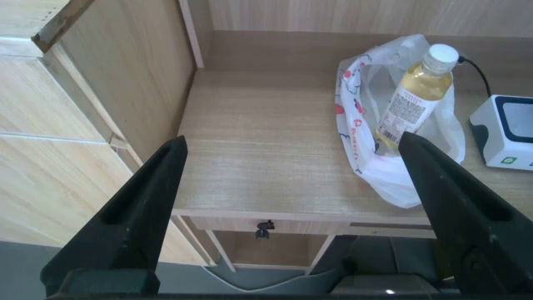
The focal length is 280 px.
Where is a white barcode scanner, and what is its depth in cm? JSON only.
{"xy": [502, 117], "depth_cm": 43.5}
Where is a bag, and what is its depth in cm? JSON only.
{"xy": [371, 73], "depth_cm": 55.6}
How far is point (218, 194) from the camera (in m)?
0.431
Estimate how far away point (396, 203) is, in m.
0.393
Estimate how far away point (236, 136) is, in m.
0.492
